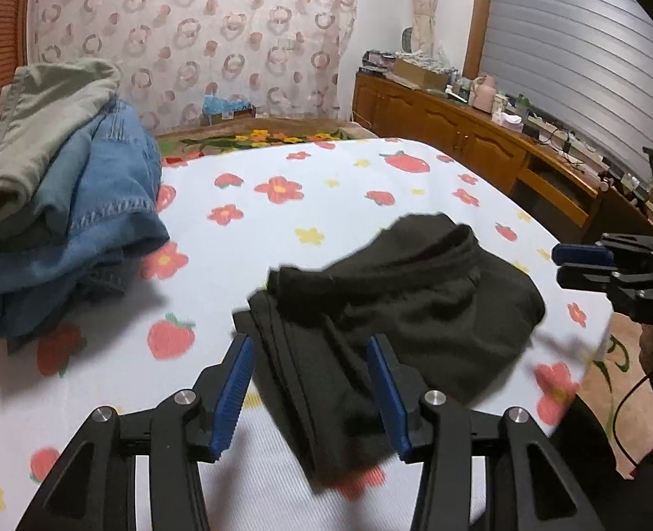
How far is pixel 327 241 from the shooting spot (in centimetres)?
25.5

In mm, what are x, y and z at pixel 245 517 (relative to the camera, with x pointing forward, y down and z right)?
(97, 120, -37)

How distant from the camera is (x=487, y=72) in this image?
4.574ft

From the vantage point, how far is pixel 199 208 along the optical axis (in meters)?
0.27

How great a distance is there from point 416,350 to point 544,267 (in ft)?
0.81

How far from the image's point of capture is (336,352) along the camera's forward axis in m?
0.16

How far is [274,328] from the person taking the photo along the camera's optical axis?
0.544 ft

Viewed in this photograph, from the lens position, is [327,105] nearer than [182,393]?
No

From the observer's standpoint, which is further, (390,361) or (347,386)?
(347,386)

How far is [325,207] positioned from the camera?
29.4cm

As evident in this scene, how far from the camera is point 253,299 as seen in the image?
18.0cm

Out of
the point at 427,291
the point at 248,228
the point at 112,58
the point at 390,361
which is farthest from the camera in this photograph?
the point at 112,58

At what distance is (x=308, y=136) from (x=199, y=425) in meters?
1.29

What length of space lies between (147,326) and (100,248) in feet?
0.21

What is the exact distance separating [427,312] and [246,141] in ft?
3.66

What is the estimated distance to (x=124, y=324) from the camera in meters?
0.17

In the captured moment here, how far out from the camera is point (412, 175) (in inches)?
15.19

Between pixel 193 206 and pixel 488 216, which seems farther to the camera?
pixel 488 216

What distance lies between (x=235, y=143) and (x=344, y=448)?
3.770ft

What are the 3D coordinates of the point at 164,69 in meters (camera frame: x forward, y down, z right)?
(1.273, -1.195, -0.952)

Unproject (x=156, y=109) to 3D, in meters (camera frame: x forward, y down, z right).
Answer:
(1.409, -0.980, -1.042)

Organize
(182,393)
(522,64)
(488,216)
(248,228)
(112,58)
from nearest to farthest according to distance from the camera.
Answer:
1. (182,393)
2. (248,228)
3. (488,216)
4. (112,58)
5. (522,64)

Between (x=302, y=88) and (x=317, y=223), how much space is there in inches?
74.74
